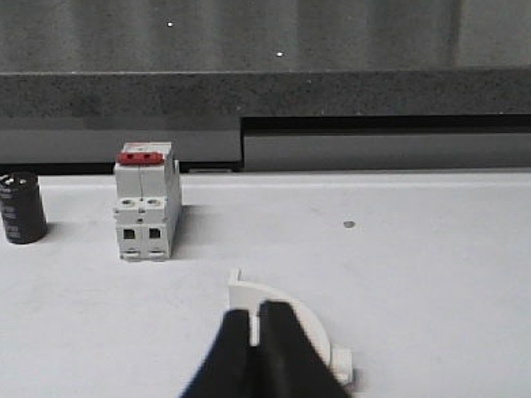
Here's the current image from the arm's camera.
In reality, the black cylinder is three centimetres wide.
